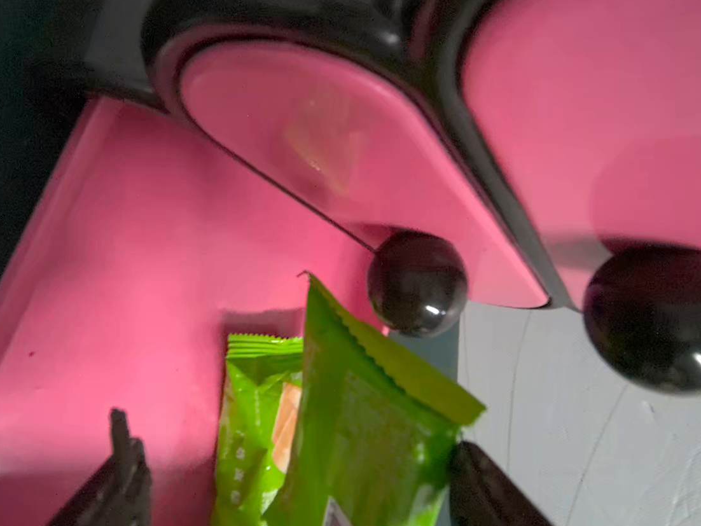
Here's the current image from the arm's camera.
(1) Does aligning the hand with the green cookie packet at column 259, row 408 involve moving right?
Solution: nope
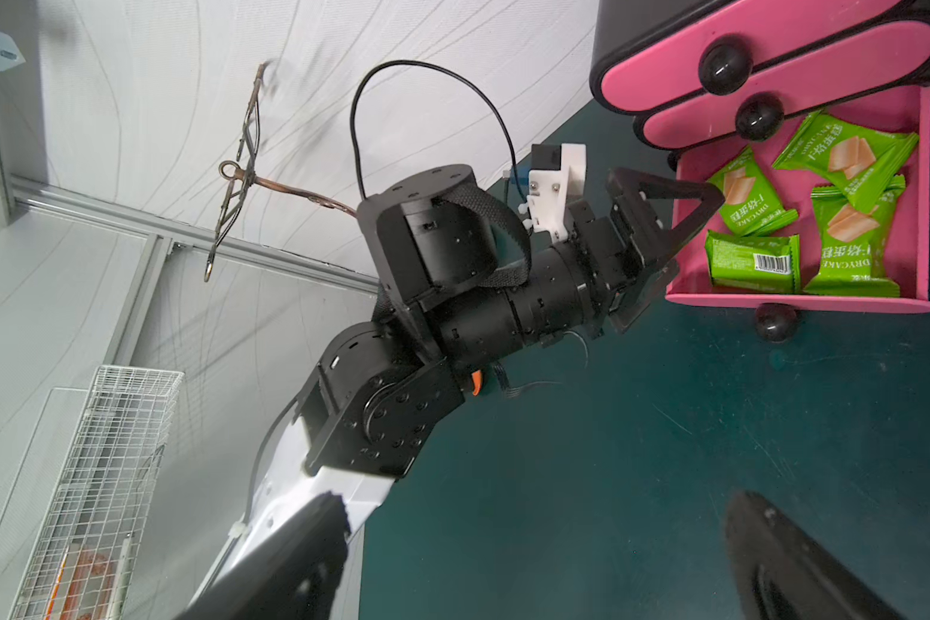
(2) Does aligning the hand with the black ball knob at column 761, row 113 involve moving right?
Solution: yep
